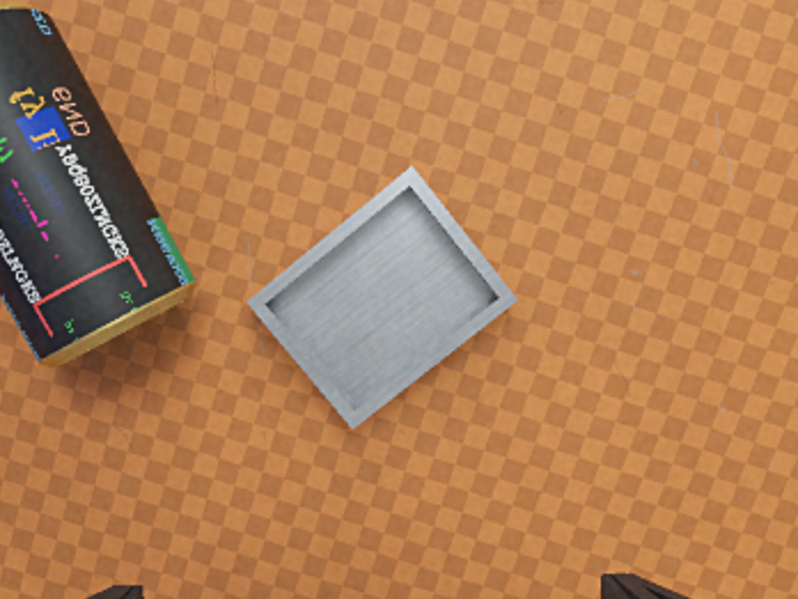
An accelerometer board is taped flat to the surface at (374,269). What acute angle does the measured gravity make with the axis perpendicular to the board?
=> 0 degrees
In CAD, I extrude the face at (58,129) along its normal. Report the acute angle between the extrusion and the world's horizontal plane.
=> 44 degrees
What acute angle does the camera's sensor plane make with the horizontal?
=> 7 degrees
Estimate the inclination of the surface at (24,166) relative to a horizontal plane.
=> 16 degrees
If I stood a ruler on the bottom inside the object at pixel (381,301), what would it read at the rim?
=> 1.3 centimeters
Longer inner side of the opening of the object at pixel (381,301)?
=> 7.5 centimeters
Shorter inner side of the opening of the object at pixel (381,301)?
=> 5.7 centimeters
